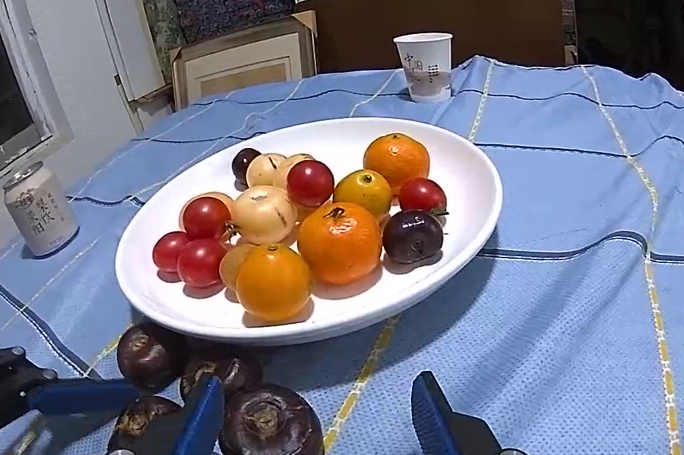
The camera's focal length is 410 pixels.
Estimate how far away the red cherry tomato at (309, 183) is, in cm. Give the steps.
True size ≈ 2.9 cm
Edge pixels: (286, 183), (334, 183)
Size in the image = 334 − 286 = 48 px
Distance = focal length × true size ÷ size in the image = 410 × 2.9 ÷ 48 = 24.8 cm
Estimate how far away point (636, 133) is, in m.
0.315
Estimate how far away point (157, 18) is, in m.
1.406
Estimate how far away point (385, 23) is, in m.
1.148
